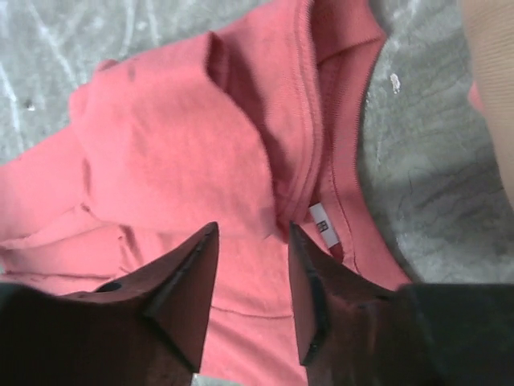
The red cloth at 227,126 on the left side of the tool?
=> yes
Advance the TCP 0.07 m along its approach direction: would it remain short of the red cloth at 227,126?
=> no
